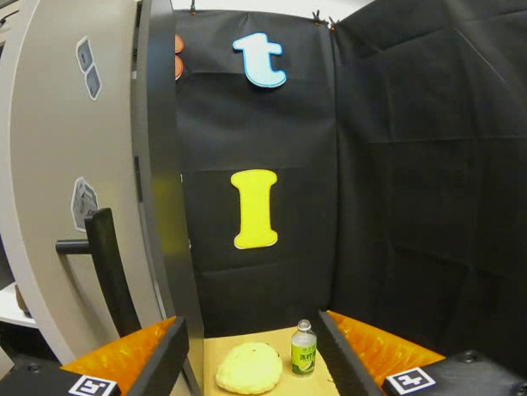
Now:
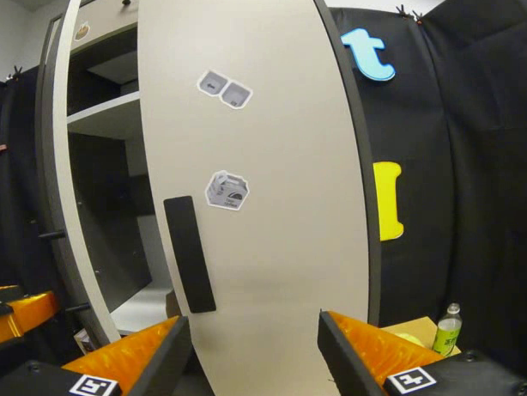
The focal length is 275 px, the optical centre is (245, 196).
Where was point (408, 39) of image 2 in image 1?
[313, 45]
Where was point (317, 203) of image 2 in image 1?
hidden
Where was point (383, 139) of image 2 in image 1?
[256, 147]
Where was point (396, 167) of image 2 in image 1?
[272, 176]
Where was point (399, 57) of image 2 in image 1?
[297, 63]
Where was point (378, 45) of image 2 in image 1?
[274, 51]
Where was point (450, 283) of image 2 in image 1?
[334, 293]
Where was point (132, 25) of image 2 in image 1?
out of view
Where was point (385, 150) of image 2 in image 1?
[259, 158]
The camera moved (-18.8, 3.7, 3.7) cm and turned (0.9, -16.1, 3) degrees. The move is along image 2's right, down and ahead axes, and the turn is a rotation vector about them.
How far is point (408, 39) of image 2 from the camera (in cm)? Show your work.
Match in image 1: (313, 45)
Lens distortion: too large to triangulate
Depth by eye ≈ 84.8 cm
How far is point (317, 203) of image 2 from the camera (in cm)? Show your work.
Match in image 1: hidden, so can't triangulate
Depth by eye ≈ 32.2 cm
